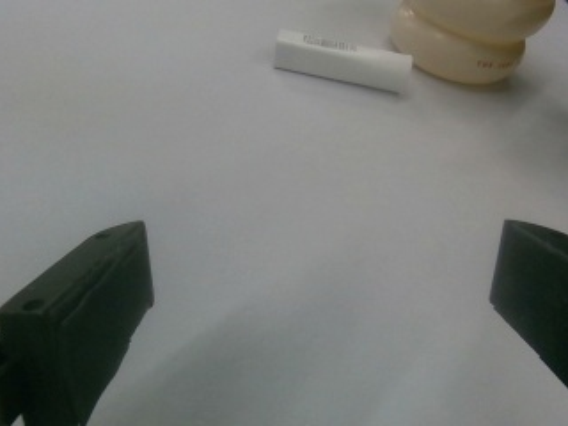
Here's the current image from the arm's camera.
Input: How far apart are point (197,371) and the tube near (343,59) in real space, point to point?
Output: Around 8 inches, point to point.
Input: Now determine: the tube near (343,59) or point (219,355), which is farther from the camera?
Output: The farther one is the tube near (343,59).
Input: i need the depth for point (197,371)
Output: Its depth is about 5 inches.
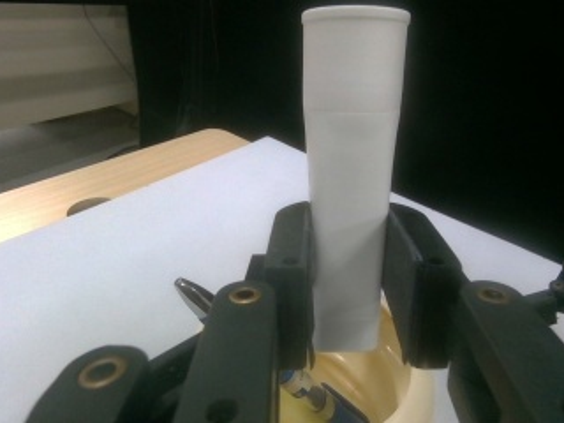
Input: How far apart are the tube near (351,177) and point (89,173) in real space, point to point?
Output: Around 17 inches, point to point.
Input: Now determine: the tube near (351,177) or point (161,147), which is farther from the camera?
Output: The farther one is point (161,147).
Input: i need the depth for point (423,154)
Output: Its depth is about 28 inches.
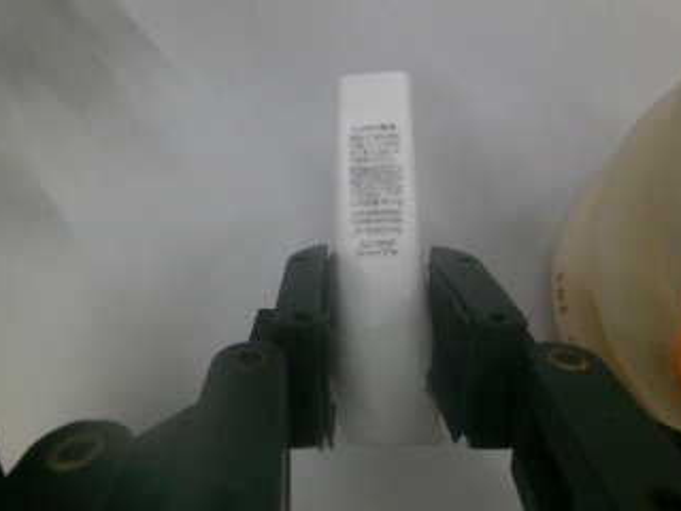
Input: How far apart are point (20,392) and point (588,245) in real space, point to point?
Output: Around 8 inches, point to point.
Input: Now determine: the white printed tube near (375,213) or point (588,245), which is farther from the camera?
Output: The farther one is point (588,245).
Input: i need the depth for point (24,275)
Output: Its depth is about 7 inches.
